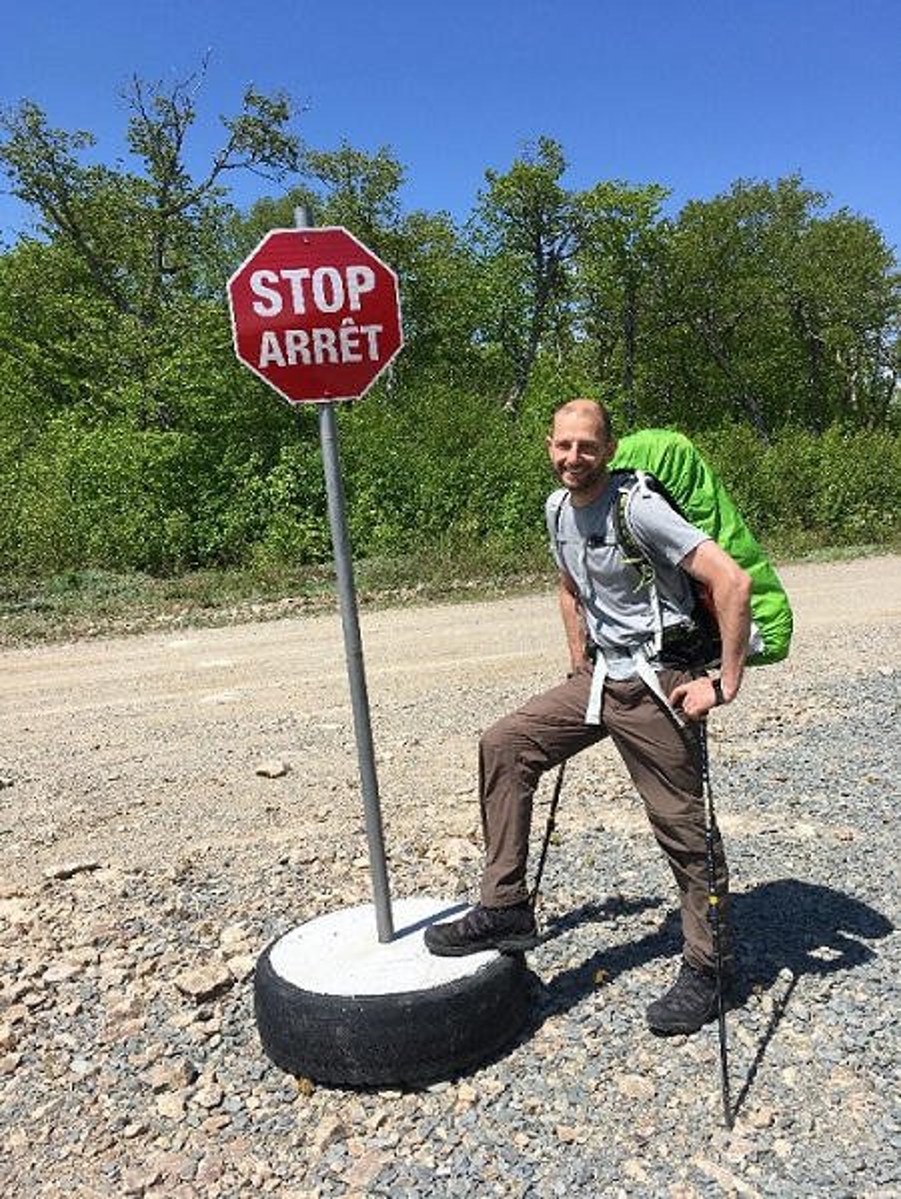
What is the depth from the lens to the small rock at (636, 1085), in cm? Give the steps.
Opposite edges: (617, 1083), (655, 1090)
Actual size parallel to the image plane ≈ 11.8 cm
Size in the image = √((655 − 617)² + (1090 − 1083)²) = 39 px
Focal length ≈ 1020 px
Depth = focal length × actual size / size in the image = 1020 × 11.8 / 39 = 308.6 cm
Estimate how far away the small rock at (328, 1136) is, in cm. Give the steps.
Opposite edges: (313, 1145), (345, 1125)
Actual size parallel to the image plane ≈ 11.5 cm
Size in the image = √((345 − 313)² + (1145 − 1125)²) = 38 px
Depth = focal length × actual size / size in the image = 1020 × 11.5 / 38 = 308.7 cm
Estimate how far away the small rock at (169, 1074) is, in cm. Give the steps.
Opposite edges: (142, 1080), (198, 1070)
Actual size parallel to the image plane ≈ 19.2 cm
Size in the image = √((198 − 142)² + (1080 − 1070)²) = 57 px
Depth = focal length × actual size / size in the image = 1020 × 19.2 / 57 = 343.6 cm
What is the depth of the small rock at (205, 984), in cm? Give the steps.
Opposite edges: (177, 990), (234, 975)
Actual size parallel to the image plane ≈ 23.0 cm
Size in the image = √((234 − 177)² + (990 − 975)²) = 59 px
Depth = focal length × actual size / size in the image = 1020 × 23.0 / 59 = 397.6 cm
